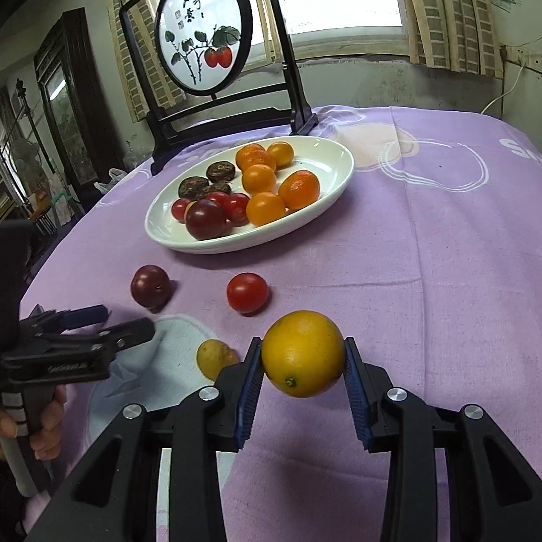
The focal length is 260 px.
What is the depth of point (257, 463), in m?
0.122
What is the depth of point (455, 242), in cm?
19.8
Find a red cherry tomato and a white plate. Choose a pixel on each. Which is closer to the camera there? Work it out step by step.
Red cherry tomato: at (246, 290), depth ≈ 18.4 cm
White plate: at (329, 160), depth ≈ 31.0 cm
Compare the depths: 18.4 < 31.0
Answer: red cherry tomato
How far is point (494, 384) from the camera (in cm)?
11.9
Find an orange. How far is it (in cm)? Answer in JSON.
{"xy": [298, 191], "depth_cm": 23.2}
